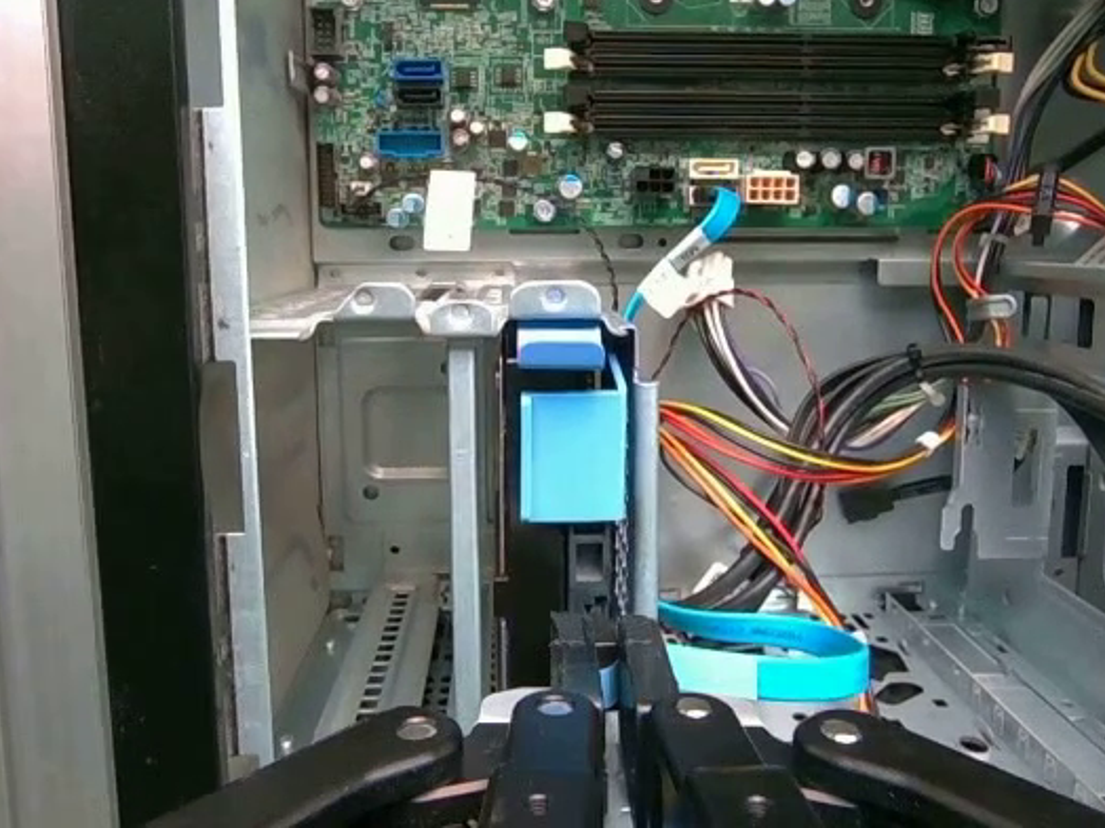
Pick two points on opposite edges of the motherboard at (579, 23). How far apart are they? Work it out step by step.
True size ≈ 24.1 cm
Endpoints: (311, 23), (998, 23)
Apparent size = 998 − 311 = 687 px
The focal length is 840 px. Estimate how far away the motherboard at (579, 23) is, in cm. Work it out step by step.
Distance = focal length × true size ÷ apparent size = 840 × 24.1 ÷ 687 = 29.5 cm
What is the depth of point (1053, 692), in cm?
26.9
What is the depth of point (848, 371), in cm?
28.1
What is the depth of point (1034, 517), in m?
0.27
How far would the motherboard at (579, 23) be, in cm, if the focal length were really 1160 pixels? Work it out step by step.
Distance = focal length × true size ÷ apparent size = 1160 × 24.1 ÷ 687 = 40.7 cm
